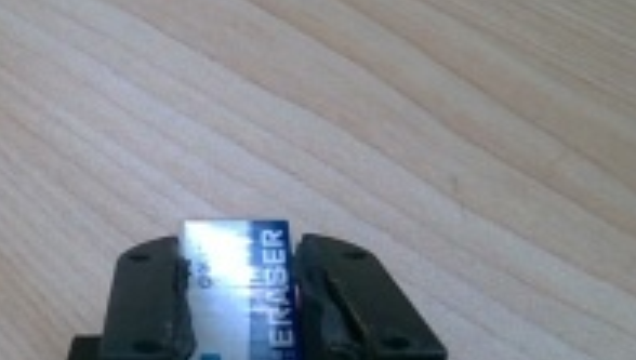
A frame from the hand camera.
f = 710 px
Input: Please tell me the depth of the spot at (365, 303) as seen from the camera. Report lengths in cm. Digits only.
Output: 7.7
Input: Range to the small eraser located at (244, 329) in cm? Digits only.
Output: 8.6
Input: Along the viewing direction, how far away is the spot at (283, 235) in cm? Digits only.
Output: 9.4
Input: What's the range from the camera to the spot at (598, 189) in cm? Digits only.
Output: 14.0
